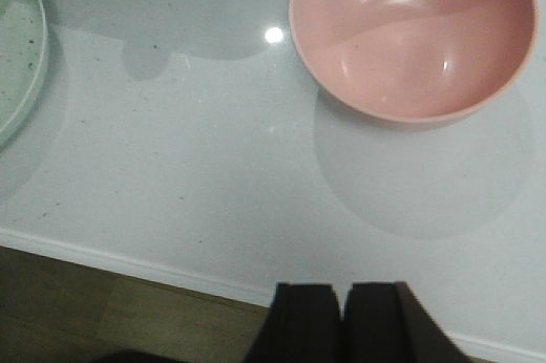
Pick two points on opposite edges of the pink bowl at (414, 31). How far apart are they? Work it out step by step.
True size ≈ 13.3 cm
Edge pixels: (292, 33), (534, 33)
Size in the image = 534 - 292 = 242 px
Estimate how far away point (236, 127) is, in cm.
32.6
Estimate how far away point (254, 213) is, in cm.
30.9
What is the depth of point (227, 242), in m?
0.304
